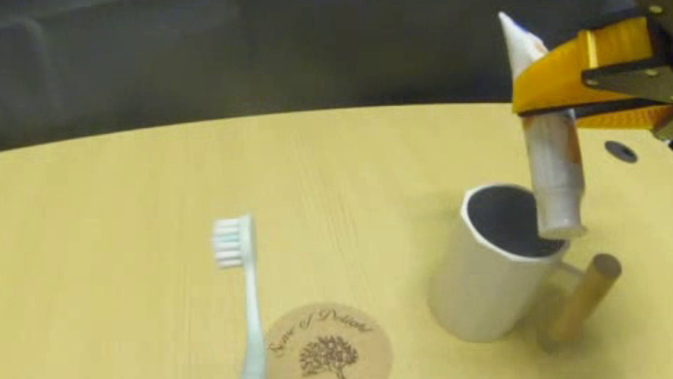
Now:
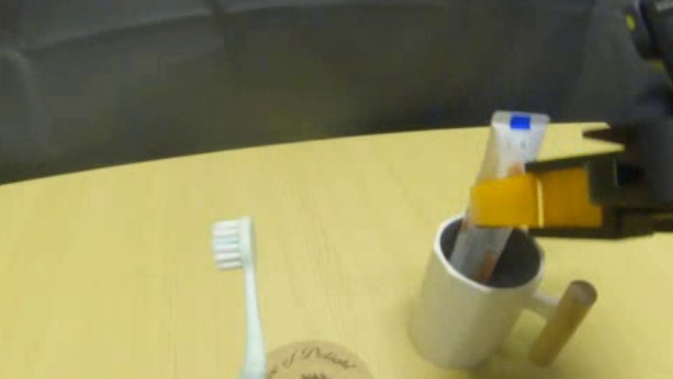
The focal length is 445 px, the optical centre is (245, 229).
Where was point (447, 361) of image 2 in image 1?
[468, 333]
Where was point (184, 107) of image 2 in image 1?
[200, 76]
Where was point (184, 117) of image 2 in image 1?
[200, 86]
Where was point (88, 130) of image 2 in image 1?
[102, 97]
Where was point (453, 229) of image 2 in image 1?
[478, 197]
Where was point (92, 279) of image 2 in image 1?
[105, 243]
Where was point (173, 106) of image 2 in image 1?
[189, 75]
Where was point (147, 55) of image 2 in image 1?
[163, 23]
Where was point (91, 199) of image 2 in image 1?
[104, 165]
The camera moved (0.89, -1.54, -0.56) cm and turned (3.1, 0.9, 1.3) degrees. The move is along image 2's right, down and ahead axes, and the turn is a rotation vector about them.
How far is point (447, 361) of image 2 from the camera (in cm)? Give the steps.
In image 1: (468, 333)
Lens distortion: too large to triangulate
Depth ≈ 29.9 cm
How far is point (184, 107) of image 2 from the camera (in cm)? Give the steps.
In image 1: (200, 76)
Lens distortion: too large to triangulate
Depth ≈ 66.8 cm
